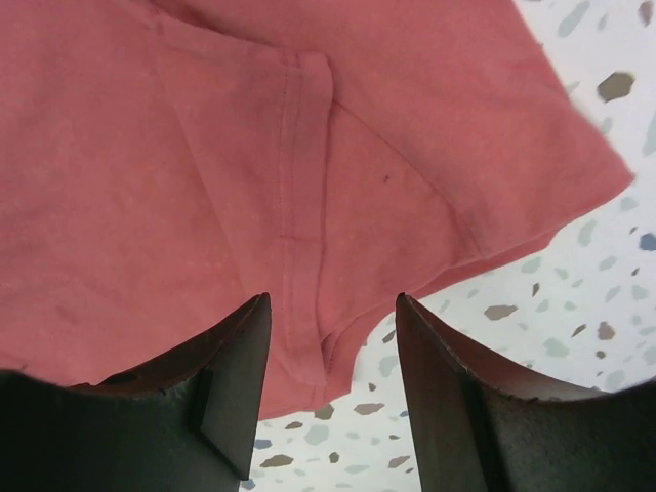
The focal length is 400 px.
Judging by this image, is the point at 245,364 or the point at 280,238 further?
the point at 280,238

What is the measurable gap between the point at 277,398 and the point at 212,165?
17.2 cm

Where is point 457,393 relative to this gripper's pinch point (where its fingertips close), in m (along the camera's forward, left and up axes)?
(-0.074, -0.024, -0.009)

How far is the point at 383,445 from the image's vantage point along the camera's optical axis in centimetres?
32.5

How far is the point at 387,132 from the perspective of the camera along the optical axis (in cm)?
20.5

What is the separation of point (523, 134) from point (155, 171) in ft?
0.625

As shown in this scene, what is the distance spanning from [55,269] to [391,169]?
0.631 feet

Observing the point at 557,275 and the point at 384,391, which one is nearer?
the point at 557,275

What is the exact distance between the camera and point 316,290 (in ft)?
0.808

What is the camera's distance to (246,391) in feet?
0.350

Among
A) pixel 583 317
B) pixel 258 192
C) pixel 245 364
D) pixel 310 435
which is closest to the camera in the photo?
pixel 245 364

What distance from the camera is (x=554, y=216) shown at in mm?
221

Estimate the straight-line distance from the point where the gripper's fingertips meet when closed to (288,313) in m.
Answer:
0.106

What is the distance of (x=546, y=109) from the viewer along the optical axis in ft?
0.665

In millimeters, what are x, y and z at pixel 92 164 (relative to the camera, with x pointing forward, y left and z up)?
(197, 120, 43)

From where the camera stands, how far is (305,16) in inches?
6.95

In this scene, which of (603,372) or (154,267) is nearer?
(154,267)

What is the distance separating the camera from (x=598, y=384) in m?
0.318

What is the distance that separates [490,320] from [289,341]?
0.447 ft

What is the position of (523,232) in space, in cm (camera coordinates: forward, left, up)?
(23.1, -10.8, 1.2)

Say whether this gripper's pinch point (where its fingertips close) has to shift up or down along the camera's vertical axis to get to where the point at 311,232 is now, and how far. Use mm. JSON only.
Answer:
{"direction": "up", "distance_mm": 29}

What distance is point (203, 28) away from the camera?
0.572 feet

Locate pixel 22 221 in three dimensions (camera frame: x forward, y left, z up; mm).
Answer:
(207, 163, 16)

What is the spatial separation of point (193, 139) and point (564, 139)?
0.187m

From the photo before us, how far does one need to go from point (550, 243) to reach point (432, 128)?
110 millimetres

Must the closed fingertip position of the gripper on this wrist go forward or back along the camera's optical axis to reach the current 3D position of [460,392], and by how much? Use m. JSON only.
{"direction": "back", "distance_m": 0.075}

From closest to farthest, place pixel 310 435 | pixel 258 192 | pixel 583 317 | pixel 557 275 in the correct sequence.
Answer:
pixel 258 192, pixel 557 275, pixel 583 317, pixel 310 435
